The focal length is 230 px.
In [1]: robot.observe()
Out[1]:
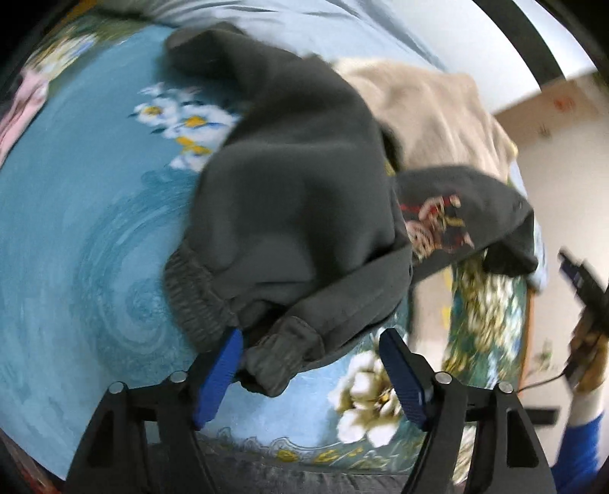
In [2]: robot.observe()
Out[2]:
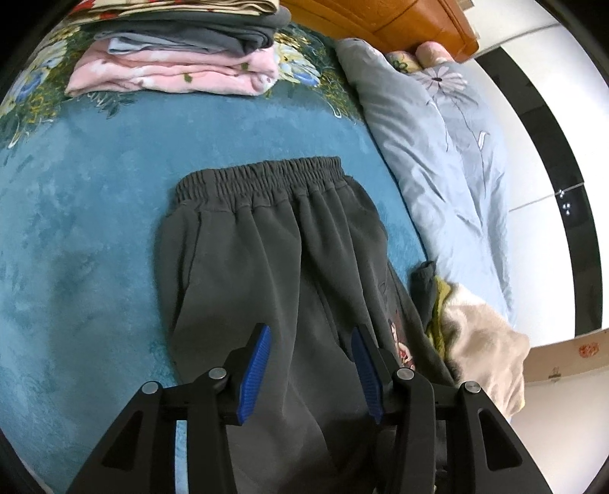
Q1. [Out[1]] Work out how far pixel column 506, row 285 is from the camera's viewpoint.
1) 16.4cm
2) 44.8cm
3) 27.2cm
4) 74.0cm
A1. 2

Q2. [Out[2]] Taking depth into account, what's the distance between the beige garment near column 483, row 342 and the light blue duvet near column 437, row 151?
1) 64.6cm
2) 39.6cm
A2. 2

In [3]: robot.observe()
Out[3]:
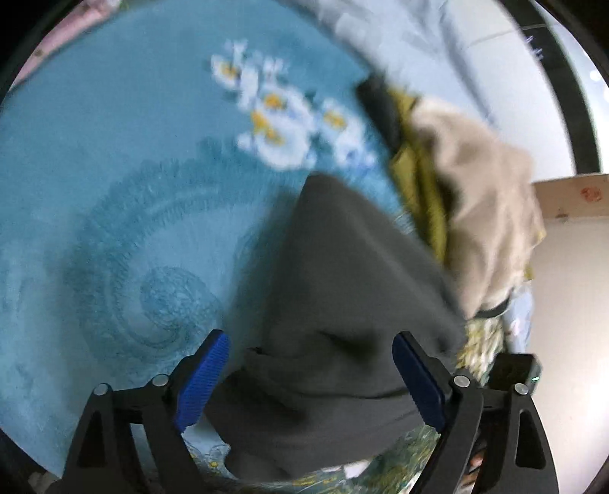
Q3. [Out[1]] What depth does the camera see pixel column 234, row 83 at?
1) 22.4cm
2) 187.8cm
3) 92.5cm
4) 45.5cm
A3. 1

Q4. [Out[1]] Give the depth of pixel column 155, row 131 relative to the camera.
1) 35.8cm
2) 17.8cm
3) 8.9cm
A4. 2

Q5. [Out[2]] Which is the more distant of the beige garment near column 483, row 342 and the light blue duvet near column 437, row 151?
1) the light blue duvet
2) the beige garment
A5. 1

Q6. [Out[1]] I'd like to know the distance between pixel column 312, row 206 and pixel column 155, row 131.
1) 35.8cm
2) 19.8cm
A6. 2

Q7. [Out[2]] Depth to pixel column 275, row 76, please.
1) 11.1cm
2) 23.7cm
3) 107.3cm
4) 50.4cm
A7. 2

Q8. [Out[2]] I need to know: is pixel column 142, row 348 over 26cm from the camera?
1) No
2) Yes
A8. 1

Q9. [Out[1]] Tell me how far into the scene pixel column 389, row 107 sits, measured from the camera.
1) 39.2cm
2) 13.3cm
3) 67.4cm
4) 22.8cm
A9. 4

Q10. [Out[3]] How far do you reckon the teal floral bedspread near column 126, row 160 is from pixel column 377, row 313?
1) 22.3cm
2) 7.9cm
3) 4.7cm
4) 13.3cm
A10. 1

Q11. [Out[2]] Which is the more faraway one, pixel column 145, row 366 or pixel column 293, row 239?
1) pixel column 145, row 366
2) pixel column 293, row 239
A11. 2

